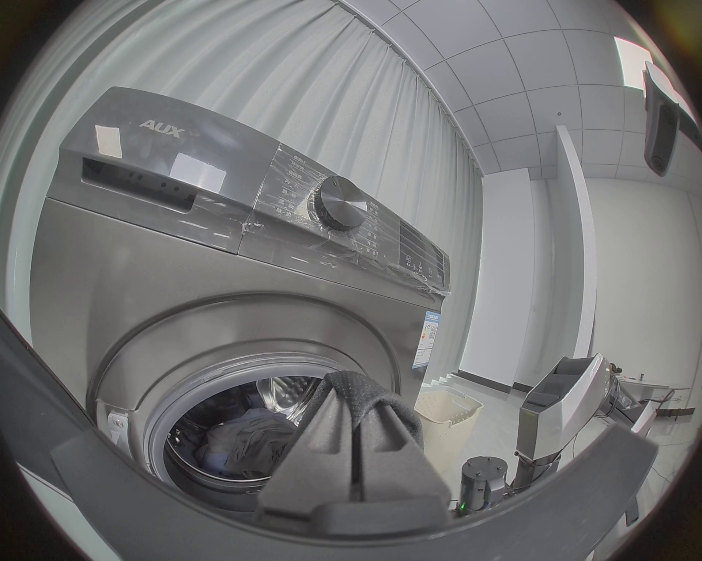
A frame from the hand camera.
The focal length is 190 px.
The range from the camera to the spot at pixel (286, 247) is 165 mm.
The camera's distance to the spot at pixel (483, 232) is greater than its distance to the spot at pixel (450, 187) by 637 mm.
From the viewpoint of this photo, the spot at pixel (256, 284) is 154 mm away.
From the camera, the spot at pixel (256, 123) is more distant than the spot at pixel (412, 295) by 270 mm.
